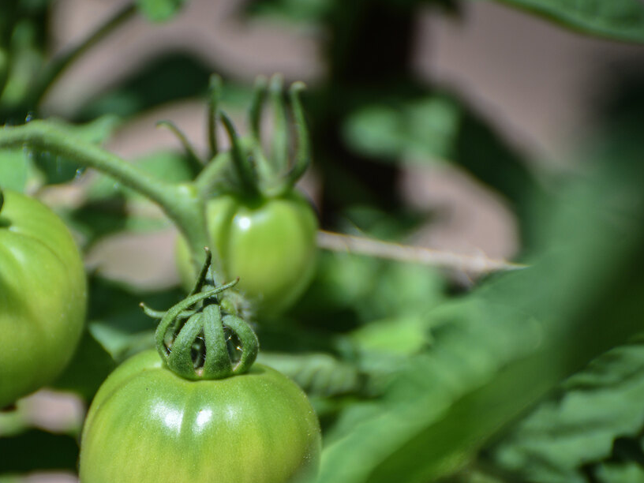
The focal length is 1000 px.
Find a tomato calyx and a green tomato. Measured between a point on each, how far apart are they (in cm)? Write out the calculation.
Tomato calyx: pixel (204, 334), depth ≈ 20.7 cm
Green tomato: pixel (196, 444), depth ≈ 19.8 cm
Gap in the image plane ≈ 2.2 cm
Depth gap = 20.7 − 19.8 = 0.9 cm
Straight-line distance = √(gap in the image plane² + depth gap²) = √(2.2² + 0.9²) = 2.4 cm
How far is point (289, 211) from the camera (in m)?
0.274
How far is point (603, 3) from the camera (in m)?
0.297
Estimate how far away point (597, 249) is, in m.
0.117
